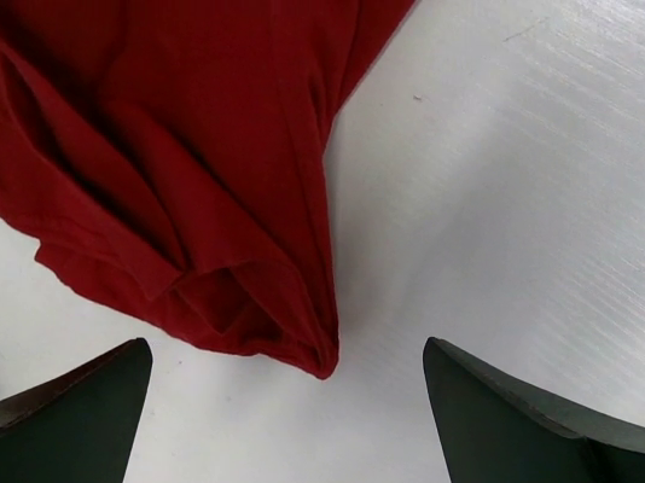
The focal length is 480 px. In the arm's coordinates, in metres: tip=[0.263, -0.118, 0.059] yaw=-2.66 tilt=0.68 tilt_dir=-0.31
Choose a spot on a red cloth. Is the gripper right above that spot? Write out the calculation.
Red cloth: pixel (144, 133)
Where the gripper would land: (312, 324)
Offset right in the image ≈ -0.071 m
Offset up in the image ≈ 0.060 m
Image right, in the arm's axes = (cos(yaw), sin(yaw)) = (cos(-2.66), sin(-2.66)) = (-0.886, -0.463)
Image up, in the arm's axes = (-sin(yaw), cos(yaw)) = (0.463, -0.886)
Move = offset right × image right + offset up × image up = -0.071 × (-0.886, -0.463) + 0.060 × (0.463, -0.886) = (0.091, -0.020) m
New position = tip + move = (0.263, -0.118) + (0.091, -0.020) = (0.354, -0.138) m
Distance to move = √(0.091² + (-0.020)²) = 0.093 m
Lined up (within 0.02 m)? 0.093 ≥ 0.02, so no
